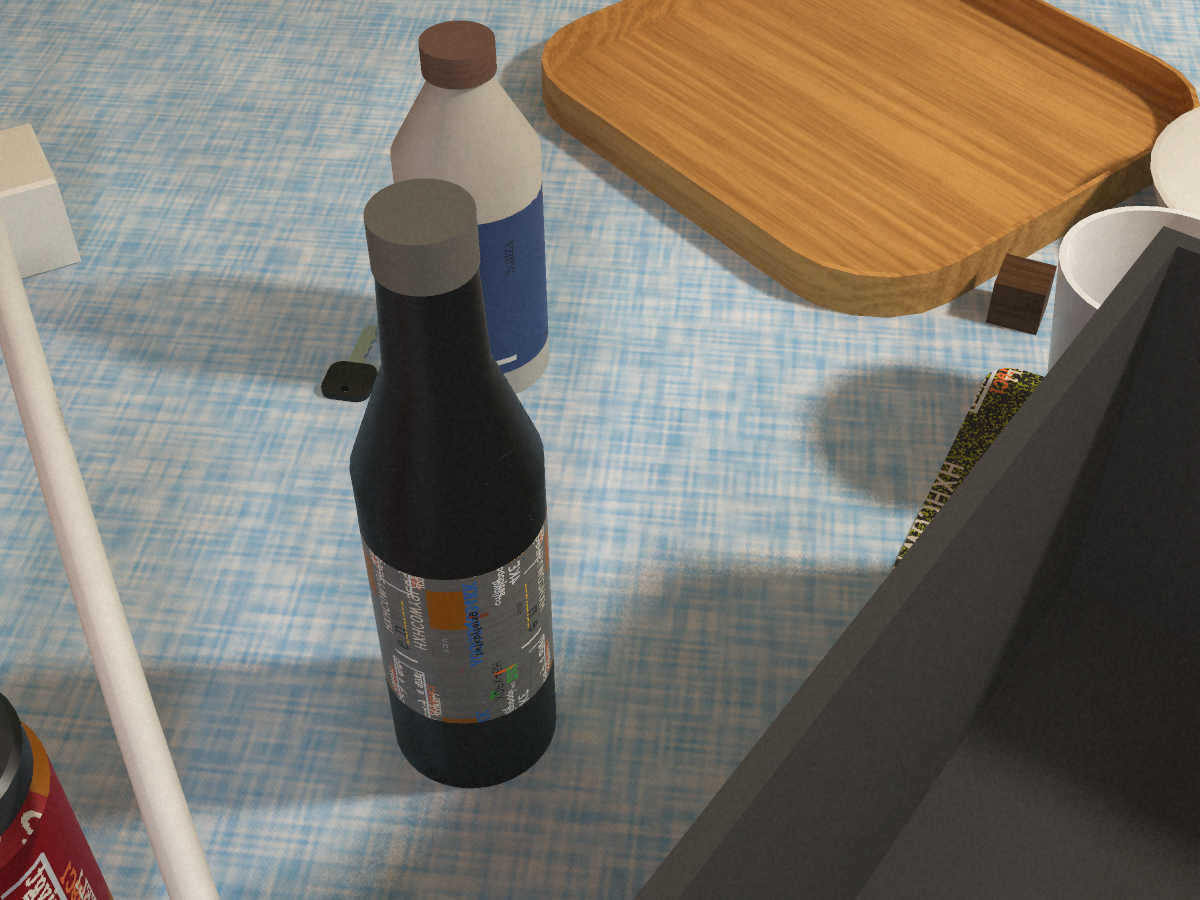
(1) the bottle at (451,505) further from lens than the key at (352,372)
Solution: no
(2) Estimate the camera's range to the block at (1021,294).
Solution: roughly 71.2 centimetres
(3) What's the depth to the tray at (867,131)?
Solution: roughly 84.1 centimetres
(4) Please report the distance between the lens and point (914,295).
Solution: roughly 72.7 centimetres
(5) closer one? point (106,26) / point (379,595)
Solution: point (379,595)
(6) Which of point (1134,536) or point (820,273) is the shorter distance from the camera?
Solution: point (1134,536)
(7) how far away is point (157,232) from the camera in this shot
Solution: roughly 78.6 centimetres
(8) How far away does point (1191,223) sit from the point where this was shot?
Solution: roughly 61.9 centimetres
